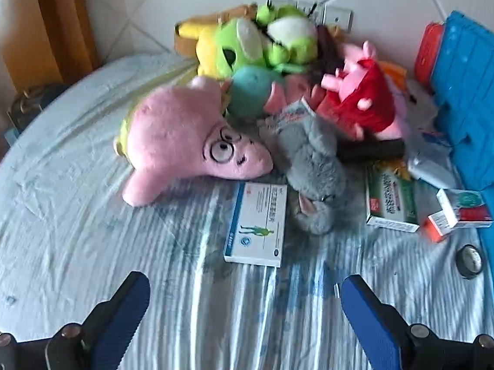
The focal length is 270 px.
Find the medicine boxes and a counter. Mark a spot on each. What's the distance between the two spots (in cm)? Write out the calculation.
Medicine boxes: pixel (257, 224), depth ≈ 34.7 cm
Counter: pixel (70, 213), depth ≈ 37.9 cm
Gap in the image plane ≈ 30.7 cm
Depth gap = 37.9 − 34.7 = 3.2 cm
Total distance = √(gap in the image plane² + depth gap²) = √(30.7² + 3.2²) = 30.9 cm
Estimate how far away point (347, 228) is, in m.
0.363
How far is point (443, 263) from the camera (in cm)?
31.8
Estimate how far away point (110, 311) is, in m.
0.081
